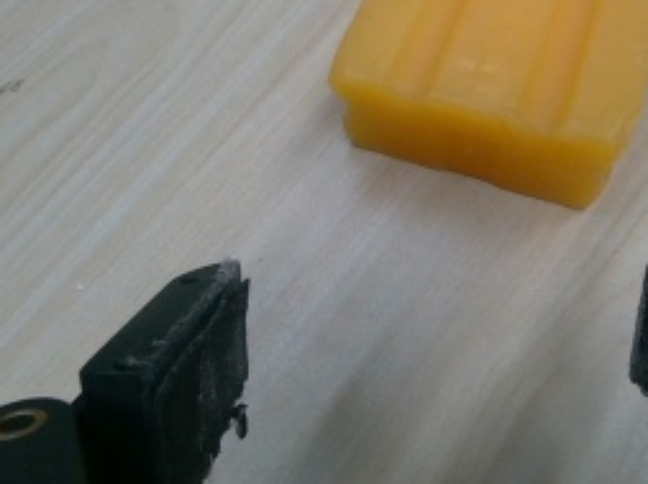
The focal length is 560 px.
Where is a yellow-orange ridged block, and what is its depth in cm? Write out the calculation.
Location: (493, 67)
Endpoints: (357, 13), (647, 86)
Apparent span = sqrt((647 - 357)^2 + (86 - 13)^2) = 299 px
Physical span ≈ 7.0 cm
Depth = focal length * physical span / apparent span = 560 * 7.0 / 299 = 13.1 cm
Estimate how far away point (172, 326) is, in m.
0.073
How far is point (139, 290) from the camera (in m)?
0.147
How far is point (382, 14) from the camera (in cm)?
13.5
